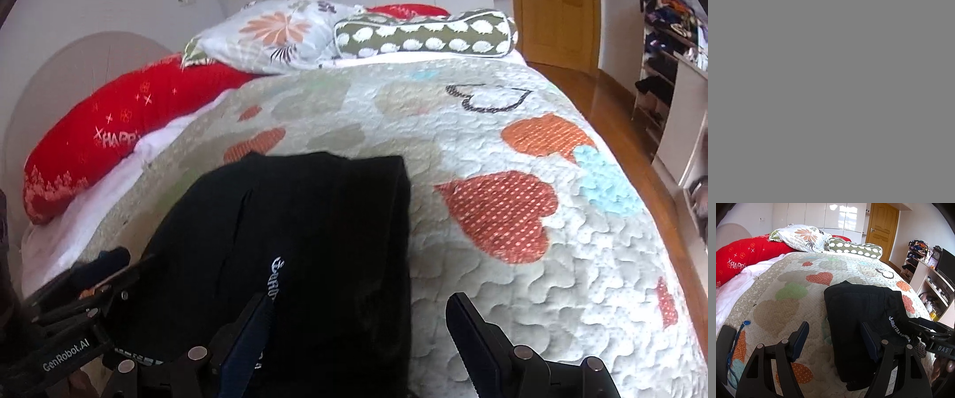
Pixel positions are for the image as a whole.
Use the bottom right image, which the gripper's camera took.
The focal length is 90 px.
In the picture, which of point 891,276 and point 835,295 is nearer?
point 835,295

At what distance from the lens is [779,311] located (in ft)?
0.588

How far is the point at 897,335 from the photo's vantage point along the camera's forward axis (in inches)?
4.95

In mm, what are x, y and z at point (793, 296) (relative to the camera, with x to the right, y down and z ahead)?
(-104, -11, 221)

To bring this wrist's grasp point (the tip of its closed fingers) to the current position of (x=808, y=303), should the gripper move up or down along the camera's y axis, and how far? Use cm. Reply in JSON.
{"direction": "up", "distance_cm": 2.8}

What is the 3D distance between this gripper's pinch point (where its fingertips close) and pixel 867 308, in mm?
62

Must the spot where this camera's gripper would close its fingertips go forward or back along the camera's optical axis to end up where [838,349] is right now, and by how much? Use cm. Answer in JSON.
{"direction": "back", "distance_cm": 3.1}

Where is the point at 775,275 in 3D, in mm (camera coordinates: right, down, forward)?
(-227, -95, 293)

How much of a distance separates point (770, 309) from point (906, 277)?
2.434m

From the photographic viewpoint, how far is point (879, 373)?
0.040 m

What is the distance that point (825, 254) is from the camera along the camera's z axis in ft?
1.680

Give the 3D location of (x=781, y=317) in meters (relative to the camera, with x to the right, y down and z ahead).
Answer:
(-0.113, 0.035, 0.170)

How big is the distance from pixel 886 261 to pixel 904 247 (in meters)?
0.937

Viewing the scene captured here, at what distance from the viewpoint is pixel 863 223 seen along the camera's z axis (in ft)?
4.674

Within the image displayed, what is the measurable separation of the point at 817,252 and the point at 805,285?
15.08 inches

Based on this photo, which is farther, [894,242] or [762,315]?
[894,242]

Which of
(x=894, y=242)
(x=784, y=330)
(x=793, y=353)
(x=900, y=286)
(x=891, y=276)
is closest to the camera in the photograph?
(x=793, y=353)

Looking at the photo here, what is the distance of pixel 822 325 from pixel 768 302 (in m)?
0.157

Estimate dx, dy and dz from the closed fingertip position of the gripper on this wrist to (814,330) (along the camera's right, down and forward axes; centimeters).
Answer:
(-3.5, 2.0, 2.8)

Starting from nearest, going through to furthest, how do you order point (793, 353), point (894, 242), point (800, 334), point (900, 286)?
point (793, 353), point (800, 334), point (900, 286), point (894, 242)

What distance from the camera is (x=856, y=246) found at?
0.542 m

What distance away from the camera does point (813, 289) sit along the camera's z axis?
0.250m

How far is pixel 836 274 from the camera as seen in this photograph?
328 mm

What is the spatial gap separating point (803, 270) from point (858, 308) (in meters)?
0.277

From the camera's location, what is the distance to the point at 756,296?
0.204m

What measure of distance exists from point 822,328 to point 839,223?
6.907 ft
